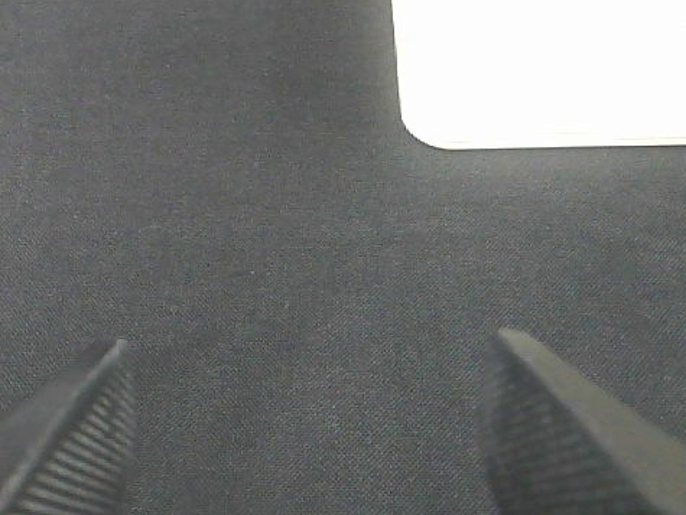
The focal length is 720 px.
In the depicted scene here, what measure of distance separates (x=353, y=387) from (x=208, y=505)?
3.56 inches

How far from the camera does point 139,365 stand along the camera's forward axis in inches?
15.18

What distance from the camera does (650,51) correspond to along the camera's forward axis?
0.392m

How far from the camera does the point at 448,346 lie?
39.4 cm

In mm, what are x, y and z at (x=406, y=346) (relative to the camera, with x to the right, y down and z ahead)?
(34, 47, 394)

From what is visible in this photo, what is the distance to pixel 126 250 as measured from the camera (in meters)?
0.427

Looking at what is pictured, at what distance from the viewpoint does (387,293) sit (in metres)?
0.412

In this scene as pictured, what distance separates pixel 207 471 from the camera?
14.03 inches

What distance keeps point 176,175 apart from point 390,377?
0.191 meters

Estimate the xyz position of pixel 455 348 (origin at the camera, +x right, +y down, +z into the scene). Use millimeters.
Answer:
(60, 48, 394)

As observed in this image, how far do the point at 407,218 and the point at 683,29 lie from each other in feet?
0.580

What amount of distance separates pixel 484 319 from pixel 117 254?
21.5 centimetres

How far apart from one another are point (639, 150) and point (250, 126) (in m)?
0.252

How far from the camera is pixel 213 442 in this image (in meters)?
0.364

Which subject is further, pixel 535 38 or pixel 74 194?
pixel 74 194

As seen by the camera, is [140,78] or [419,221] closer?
[419,221]

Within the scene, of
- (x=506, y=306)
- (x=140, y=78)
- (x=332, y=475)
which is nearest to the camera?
(x=332, y=475)

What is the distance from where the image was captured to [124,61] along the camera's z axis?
0.520 metres

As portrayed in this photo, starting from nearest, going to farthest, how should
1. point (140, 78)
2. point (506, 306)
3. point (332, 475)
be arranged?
point (332, 475), point (506, 306), point (140, 78)

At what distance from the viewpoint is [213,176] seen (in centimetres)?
45.9

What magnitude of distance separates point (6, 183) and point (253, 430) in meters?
0.234

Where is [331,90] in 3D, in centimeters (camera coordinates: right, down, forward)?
(-0.8, -11.9, 50.4)

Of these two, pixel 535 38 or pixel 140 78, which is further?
pixel 140 78
